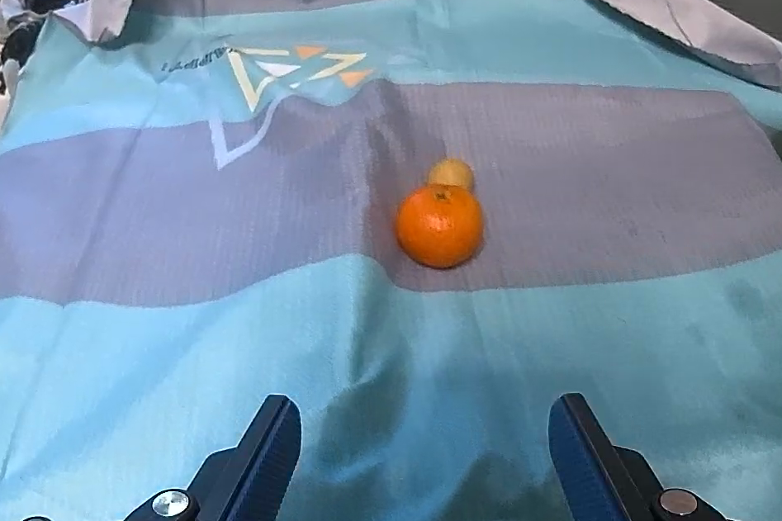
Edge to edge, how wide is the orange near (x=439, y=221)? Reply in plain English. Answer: My estimate is 4.1cm.
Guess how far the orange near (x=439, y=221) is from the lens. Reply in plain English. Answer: The orange near (x=439, y=221) sits about 23.5cm away.
